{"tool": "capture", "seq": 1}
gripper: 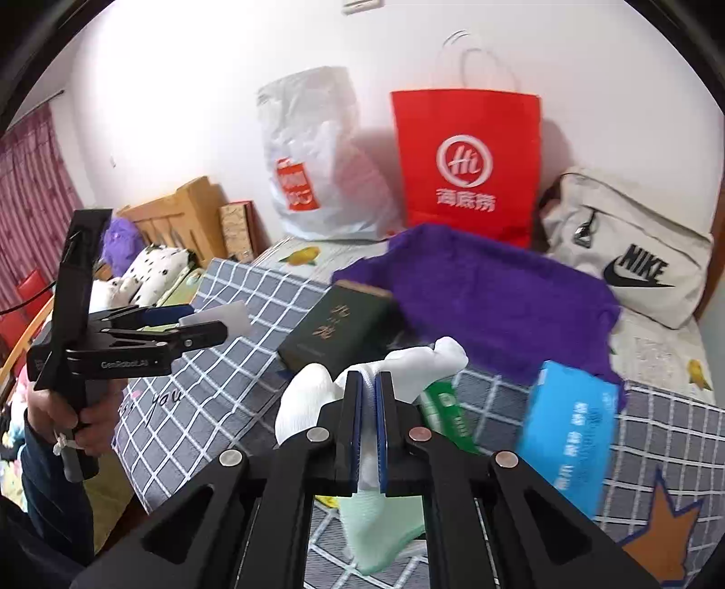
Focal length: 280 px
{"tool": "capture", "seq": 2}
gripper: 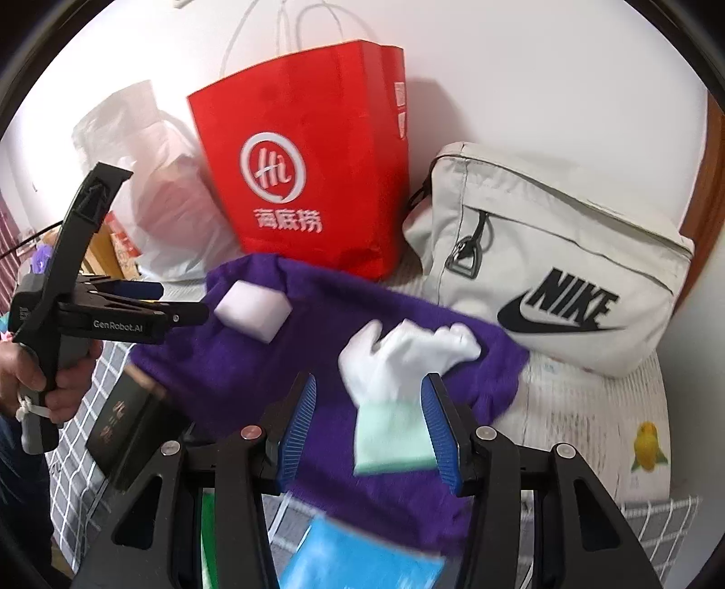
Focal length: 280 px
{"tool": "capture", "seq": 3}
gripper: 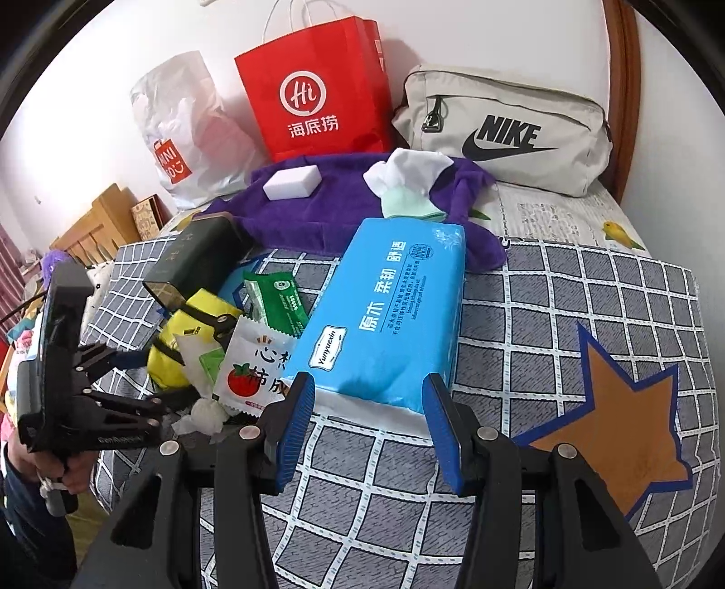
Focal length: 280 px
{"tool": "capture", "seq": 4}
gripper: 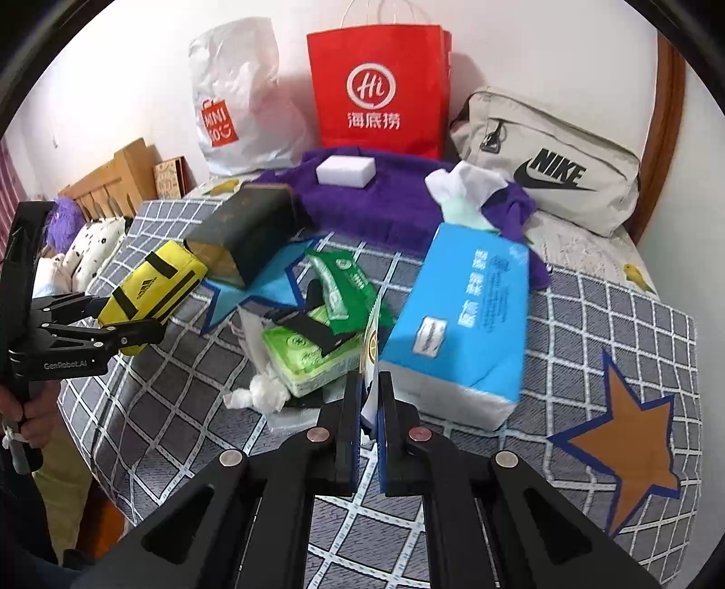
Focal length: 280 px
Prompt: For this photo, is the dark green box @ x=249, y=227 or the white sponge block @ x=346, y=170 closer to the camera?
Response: The dark green box.

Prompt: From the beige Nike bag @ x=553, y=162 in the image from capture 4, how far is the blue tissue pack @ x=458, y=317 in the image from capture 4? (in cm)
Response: 35.0 centimetres.

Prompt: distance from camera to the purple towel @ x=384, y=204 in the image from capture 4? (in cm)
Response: 36.0 centimetres.

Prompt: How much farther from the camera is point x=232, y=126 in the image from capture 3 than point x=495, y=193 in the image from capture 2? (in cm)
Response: 19.1 centimetres.

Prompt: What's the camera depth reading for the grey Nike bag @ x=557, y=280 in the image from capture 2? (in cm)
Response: 20.4 centimetres.

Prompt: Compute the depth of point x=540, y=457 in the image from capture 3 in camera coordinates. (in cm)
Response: 6.5 centimetres.

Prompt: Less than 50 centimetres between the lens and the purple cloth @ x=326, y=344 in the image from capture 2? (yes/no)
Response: Yes.

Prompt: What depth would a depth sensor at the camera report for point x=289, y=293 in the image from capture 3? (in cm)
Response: 25.2 centimetres.

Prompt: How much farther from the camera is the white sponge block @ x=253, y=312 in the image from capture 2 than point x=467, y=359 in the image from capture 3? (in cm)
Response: 8.7 centimetres.

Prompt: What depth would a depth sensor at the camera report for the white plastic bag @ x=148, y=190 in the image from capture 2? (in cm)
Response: 25.8 centimetres.

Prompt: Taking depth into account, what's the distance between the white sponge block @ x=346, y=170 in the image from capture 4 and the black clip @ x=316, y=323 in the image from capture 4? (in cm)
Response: 27.9 centimetres.

